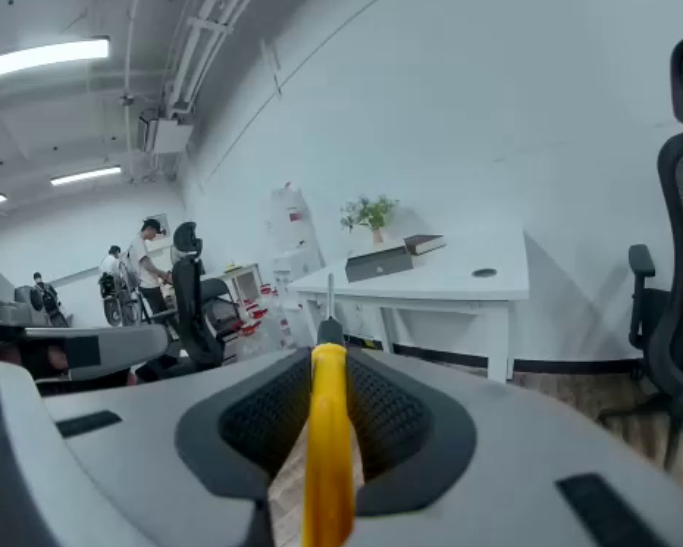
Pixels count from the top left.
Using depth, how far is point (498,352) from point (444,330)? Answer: about 0.82 meters
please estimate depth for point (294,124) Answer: about 1.45 meters
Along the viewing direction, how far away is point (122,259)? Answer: about 1.90 meters
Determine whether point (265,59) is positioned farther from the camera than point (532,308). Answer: yes
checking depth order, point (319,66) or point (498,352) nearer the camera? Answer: point (498,352)
